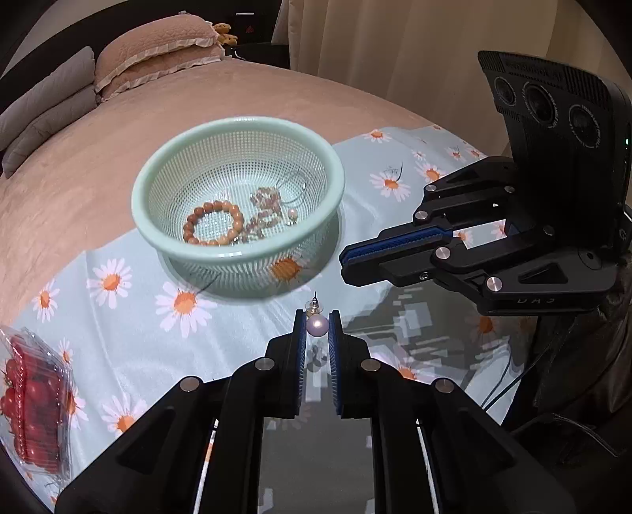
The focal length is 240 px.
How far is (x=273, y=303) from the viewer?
217mm

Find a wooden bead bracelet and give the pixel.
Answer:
(213, 223)

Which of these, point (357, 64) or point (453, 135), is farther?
point (357, 64)

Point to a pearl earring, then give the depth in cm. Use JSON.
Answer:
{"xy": [317, 325], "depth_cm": 11.8}

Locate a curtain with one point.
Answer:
(395, 48)

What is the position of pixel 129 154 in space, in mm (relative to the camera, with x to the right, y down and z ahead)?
(-349, -193, 327)

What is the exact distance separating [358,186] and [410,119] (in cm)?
42.2

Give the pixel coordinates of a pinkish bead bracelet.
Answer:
(266, 214)

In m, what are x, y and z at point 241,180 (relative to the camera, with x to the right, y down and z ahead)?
(-0.099, -0.103, 0.302)

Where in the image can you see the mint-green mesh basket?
(237, 131)

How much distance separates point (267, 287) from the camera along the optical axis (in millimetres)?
226

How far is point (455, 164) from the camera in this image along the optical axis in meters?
0.418

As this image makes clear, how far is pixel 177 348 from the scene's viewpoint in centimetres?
17.6

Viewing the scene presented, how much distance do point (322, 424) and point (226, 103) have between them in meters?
0.625

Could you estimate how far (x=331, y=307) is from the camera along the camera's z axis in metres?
0.223

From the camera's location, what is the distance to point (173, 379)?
15.9 cm

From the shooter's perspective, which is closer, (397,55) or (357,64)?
(397,55)

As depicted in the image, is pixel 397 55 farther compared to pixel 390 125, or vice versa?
pixel 397 55

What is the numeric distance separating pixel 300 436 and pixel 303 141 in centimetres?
29.3

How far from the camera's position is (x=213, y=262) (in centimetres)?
15.6

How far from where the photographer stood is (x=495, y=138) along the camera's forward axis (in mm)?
740

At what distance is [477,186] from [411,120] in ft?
1.865
